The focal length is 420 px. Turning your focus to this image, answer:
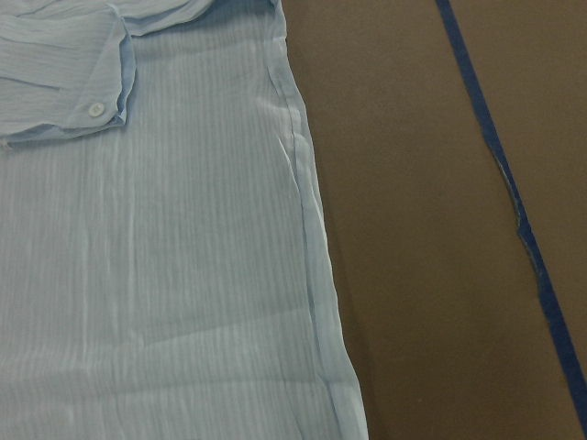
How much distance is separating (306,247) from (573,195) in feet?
0.564

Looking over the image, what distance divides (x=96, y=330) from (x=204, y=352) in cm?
7.6

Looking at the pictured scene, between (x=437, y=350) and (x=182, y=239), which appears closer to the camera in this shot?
(x=437, y=350)

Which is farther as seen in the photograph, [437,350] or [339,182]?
[339,182]

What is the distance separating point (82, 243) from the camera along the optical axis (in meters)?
0.300

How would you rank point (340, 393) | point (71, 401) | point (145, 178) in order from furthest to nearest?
point (145, 178), point (71, 401), point (340, 393)

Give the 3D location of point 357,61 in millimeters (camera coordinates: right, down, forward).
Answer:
(47, -118, 318)

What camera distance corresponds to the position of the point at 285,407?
0.249 meters

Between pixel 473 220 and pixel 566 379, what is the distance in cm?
10.3

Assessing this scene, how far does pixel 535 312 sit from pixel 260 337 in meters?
0.164

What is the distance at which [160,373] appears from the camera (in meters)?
0.265

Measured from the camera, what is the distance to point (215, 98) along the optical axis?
0.324 meters

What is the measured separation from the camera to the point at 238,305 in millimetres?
273

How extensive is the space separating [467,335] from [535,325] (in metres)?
0.039

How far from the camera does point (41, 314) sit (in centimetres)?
28.7

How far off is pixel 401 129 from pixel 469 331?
140 mm

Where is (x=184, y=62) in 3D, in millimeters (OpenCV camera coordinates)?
(-87, -124, 338)

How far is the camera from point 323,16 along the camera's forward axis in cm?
33.4

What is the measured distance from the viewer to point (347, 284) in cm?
26.8

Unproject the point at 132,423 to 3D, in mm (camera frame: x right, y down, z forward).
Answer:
(-99, 125, 258)

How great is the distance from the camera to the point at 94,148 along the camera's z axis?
32.4cm

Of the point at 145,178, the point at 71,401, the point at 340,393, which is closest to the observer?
the point at 340,393

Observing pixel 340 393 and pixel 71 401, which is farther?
pixel 71 401
